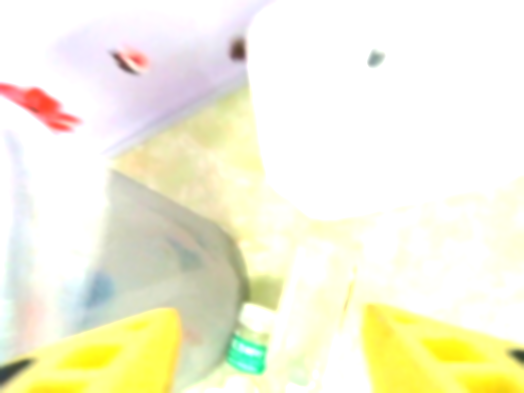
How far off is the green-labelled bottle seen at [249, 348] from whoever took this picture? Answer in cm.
30.7 centimeters
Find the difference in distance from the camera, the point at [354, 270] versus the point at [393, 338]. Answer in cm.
26.6 centimeters
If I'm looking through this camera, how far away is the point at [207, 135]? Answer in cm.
45.6 centimeters
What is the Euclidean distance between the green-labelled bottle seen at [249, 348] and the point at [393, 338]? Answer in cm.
26.5 centimeters
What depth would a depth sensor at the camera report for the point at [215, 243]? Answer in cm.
32.8 centimeters
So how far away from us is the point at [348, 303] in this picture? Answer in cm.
33.0 centimeters
